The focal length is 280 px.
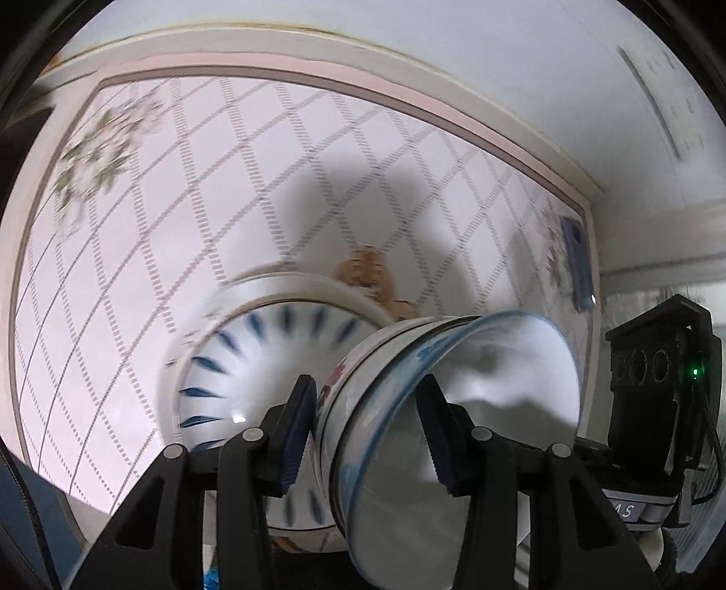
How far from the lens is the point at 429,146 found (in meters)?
0.273

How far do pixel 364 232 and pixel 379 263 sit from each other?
0.031 m

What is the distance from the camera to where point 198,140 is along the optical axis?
0.193 metres

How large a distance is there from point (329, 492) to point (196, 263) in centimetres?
19.5

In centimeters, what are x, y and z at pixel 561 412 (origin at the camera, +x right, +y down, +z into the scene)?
(9.6, 5.1, 10.4)

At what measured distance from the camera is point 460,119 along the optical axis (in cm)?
29.5

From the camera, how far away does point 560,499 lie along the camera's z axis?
45 mm

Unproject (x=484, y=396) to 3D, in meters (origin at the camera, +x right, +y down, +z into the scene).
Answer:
(0.063, 0.047, 0.131)

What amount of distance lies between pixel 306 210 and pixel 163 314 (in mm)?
150

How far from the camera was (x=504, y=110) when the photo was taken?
0.904 ft

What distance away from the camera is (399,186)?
0.256m

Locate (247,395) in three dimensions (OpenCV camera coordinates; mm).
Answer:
(-85, 63, 181)

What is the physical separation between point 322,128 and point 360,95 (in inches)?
2.93

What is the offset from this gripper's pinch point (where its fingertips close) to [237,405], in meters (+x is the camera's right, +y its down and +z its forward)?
(-0.091, 0.035, 0.046)

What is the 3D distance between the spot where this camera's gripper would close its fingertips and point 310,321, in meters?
0.073

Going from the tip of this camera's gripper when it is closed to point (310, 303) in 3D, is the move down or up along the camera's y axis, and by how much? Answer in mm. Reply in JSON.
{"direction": "up", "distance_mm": 38}

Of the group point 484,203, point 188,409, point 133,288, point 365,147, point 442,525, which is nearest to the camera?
point 442,525

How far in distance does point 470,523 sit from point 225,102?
0.346 m

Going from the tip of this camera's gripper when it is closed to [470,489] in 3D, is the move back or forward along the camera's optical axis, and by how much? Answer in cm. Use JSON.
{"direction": "back", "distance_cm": 6.7}

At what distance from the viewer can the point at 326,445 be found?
0.087 metres

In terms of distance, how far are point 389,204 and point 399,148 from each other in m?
0.073

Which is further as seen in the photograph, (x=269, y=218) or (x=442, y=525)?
(x=269, y=218)

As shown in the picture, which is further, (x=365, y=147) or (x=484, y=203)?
(x=484, y=203)

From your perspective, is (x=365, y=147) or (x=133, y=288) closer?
(x=133, y=288)

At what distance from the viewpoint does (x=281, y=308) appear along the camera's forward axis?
6.83 inches

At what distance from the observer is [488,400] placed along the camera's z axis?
131mm

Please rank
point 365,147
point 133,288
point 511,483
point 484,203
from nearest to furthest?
point 511,483 → point 133,288 → point 365,147 → point 484,203
